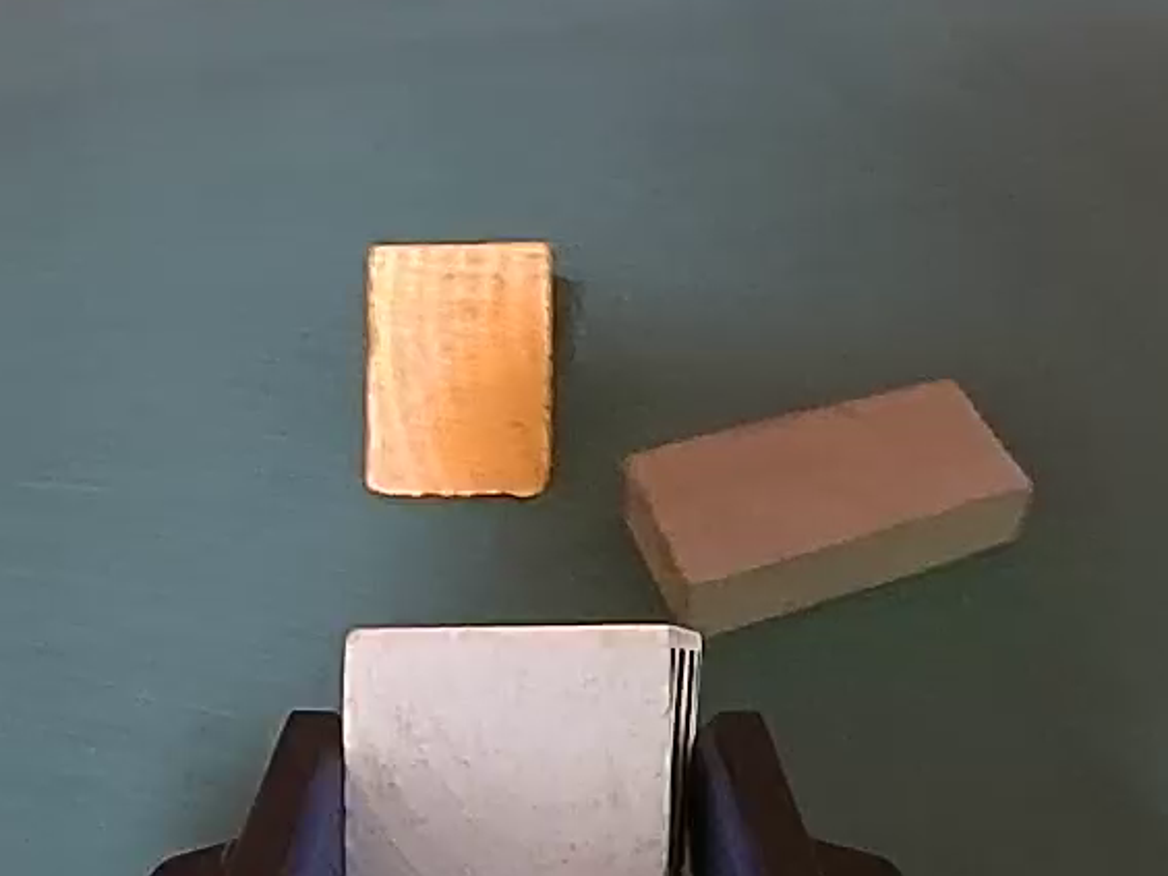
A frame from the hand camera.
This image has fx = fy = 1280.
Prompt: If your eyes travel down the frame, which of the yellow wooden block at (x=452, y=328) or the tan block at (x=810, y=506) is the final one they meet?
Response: the tan block

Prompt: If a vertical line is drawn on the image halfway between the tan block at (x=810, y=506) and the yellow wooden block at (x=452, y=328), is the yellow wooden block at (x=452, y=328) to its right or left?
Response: left

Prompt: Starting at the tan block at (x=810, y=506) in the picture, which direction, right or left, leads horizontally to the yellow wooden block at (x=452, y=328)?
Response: left

